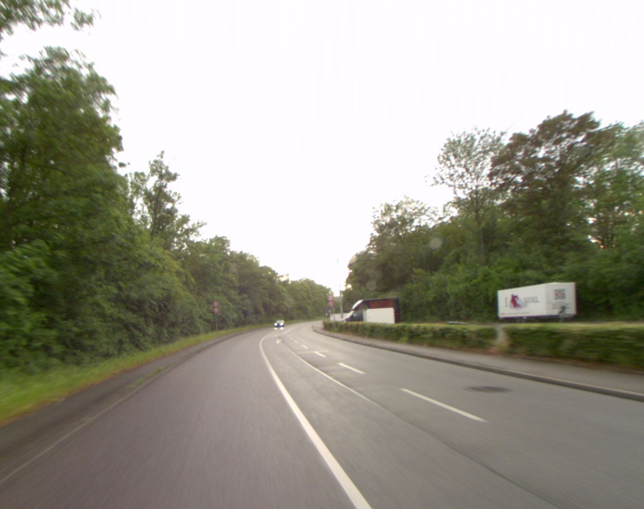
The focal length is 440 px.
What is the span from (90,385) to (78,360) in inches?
230

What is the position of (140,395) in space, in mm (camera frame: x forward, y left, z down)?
(9089, 4190, 3202)

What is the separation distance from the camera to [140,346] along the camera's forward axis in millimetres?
22429

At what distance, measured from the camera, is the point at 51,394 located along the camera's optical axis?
24.7 feet

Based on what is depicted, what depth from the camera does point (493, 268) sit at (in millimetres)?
46570

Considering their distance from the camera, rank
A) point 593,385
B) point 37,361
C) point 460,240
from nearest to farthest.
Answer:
point 593,385, point 37,361, point 460,240

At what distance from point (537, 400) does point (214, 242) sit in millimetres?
60381

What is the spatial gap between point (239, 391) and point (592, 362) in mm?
8291

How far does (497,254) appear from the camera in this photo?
161 ft

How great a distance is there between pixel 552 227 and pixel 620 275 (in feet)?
31.8

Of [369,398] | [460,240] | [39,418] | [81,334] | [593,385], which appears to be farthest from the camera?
[460,240]

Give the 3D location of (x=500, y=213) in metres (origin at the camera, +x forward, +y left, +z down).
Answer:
(52.90, -17.89, -3.83)

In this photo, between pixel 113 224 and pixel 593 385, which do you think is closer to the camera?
pixel 593 385

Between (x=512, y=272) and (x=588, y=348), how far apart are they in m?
34.7

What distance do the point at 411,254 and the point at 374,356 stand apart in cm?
4932

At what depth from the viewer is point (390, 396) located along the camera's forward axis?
30.3ft

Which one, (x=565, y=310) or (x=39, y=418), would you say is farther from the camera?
(x=565, y=310)

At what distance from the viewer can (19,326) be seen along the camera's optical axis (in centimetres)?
1037

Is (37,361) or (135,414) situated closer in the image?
(135,414)

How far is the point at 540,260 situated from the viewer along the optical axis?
4126 centimetres

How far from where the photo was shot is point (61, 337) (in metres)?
13.2

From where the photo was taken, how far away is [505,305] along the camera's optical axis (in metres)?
41.5

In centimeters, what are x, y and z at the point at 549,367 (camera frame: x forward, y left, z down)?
(1256, -570, 304)
